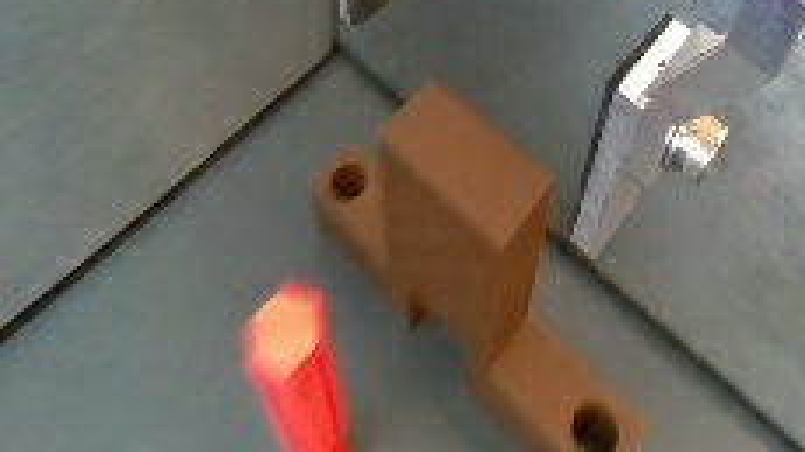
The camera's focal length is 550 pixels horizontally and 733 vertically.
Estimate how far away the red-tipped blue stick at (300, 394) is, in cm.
17.1
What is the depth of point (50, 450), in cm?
24.7
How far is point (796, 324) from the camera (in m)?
0.244
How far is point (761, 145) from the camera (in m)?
0.251
